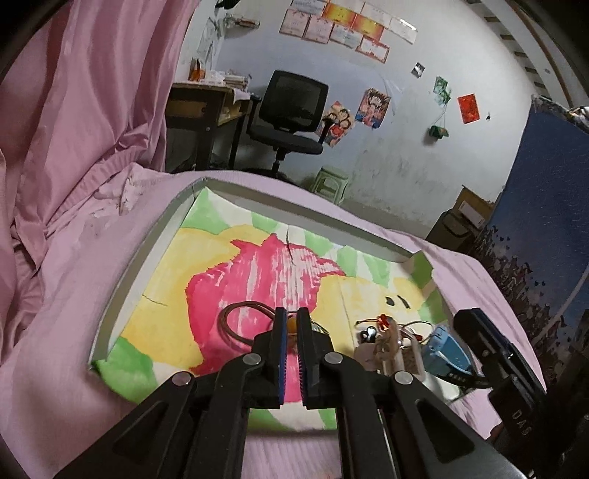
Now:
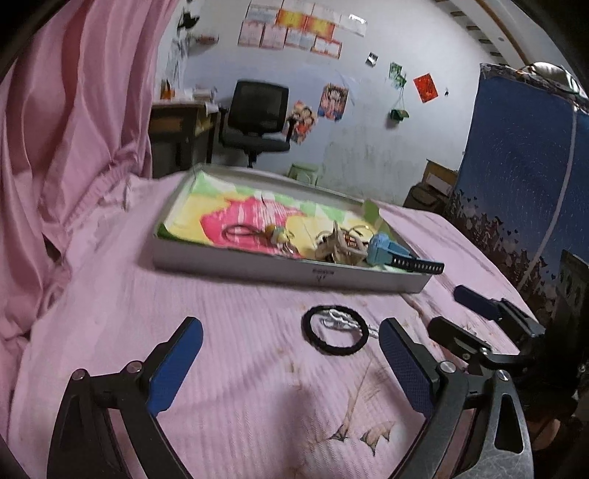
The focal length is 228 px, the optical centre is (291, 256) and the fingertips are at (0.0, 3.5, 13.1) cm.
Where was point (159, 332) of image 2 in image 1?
out of view
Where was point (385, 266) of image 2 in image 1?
[438, 380]
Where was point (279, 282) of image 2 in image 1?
[297, 433]
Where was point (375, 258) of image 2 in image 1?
[429, 367]
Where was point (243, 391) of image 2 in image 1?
out of view
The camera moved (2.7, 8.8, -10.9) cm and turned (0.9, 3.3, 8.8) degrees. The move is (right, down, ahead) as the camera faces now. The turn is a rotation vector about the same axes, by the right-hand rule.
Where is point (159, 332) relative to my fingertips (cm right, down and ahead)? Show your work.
Same point in image 1: out of view, so can't triangulate
Depth by eye: about 13.5 cm
Right of the camera: about -9.3 cm
Down from the camera: about 5.3 cm
From the fingertips = (right, down, depth) - fingertips = (-9.3, 5.3, 13.5) - (0.0, 3.5, 13.1) = (-9.3, 1.8, 0.4) cm
Would closing now pinch that exact spot? no
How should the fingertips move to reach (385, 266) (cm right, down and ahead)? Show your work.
Same point in image 1: (438, 380)
Lens distortion: too large to triangulate
Depth by eye: about 30.4 cm
Right of the camera: about 13.4 cm
Down from the camera: about 1.4 cm
From the fingertips = (right, down, depth) - fingertips = (13.4, 1.4, 30.4) - (0.0, 3.5, 13.1) = (13.4, -2.1, 17.3) cm
Would closing now pinch that exact spot? no
